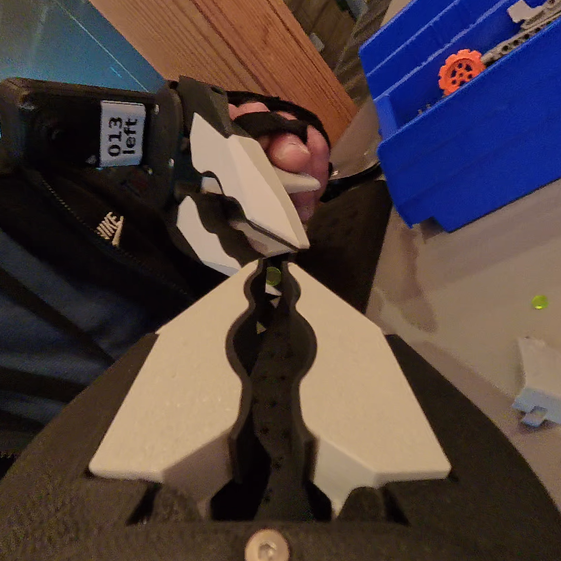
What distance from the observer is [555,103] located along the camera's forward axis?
217 mm

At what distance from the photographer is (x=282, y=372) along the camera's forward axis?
0.988 ft

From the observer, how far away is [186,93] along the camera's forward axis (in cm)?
20.5

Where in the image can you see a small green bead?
(272, 276)

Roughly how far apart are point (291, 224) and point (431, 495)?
0.372 feet

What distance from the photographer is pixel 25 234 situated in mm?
314

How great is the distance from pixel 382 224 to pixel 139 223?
9.88 inches

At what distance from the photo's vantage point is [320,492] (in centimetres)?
23.0

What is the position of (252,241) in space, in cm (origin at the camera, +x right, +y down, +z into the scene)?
(-1.6, -2.1, 20.3)

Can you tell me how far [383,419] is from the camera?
7.2 centimetres

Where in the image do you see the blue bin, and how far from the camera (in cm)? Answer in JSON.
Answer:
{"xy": [547, 125], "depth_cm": 22.7}

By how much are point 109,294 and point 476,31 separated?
0.418m

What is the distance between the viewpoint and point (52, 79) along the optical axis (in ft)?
6.606

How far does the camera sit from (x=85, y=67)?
2.088m

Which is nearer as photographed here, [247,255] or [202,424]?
[202,424]

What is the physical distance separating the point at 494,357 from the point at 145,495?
0.214 m

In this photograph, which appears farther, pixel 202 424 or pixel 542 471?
pixel 542 471

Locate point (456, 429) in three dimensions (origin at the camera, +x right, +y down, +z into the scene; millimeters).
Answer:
(33, 29, 70)
